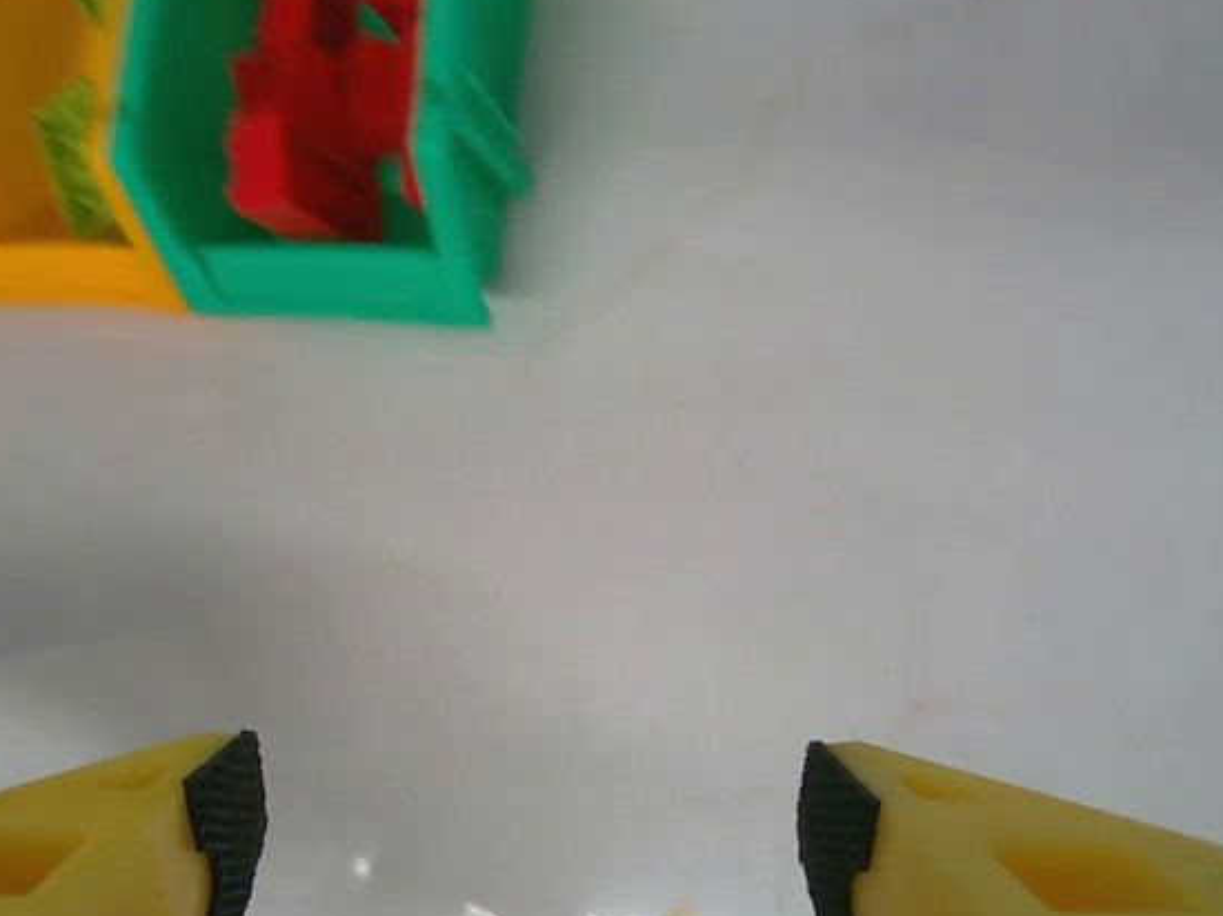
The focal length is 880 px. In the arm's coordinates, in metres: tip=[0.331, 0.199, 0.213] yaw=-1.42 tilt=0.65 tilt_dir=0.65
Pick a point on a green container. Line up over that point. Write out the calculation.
Green container: pixel (432, 265)
Where the gripper would land: (741, 628)
Offset right in the image ~ -0.089 m
Offset up in the image ~ 0.114 m
Image right, in the arm's axes = (cos(yaw), sin(yaw)) = (cos(-1.42), sin(-1.42)) = (0.150, -0.989)
Image up, in the arm's axes = (-sin(yaw), cos(yaw)) = (0.989, 0.150)
Move = offset right * image right + offset up * image up = -0.089 * (0.150, -0.989) + 0.114 * (0.989, 0.150) = (0.099, 0.105) m
New position = tip + move = (0.331, 0.199) + (0.099, 0.105) = (0.430, 0.304) m
Length of the move = sqrt(0.099**2 + 0.105**2) = 0.144 m
Already lined up (within 0.02 m)? 0.144 >= 0.02, so no
